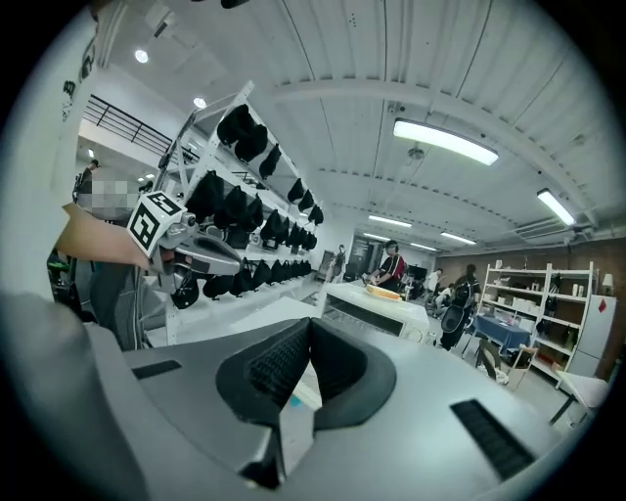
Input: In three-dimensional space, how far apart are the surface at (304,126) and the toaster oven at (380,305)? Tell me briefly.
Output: About 2.52 m apart.
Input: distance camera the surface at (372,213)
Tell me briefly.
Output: Roughly 4.67 m from the viewpoint.
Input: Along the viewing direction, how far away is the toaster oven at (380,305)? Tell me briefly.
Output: Maybe 0.49 m.
